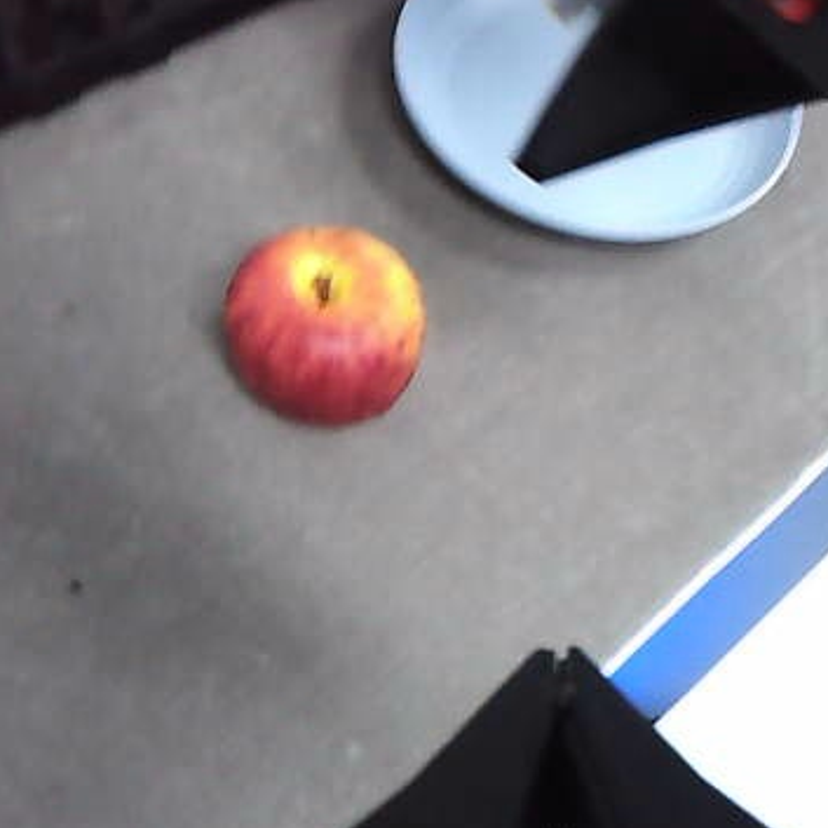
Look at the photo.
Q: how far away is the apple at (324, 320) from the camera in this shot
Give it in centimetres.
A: The apple at (324, 320) sits about 40.1 cm away.
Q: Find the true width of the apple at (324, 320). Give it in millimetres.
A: Probably around 78 mm.
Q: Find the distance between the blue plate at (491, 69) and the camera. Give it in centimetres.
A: Around 52.2 cm.
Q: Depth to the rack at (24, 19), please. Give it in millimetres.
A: The camera is 468 mm from the rack at (24, 19).
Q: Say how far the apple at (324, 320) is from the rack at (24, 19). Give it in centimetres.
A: My estimate is 21.3 cm.
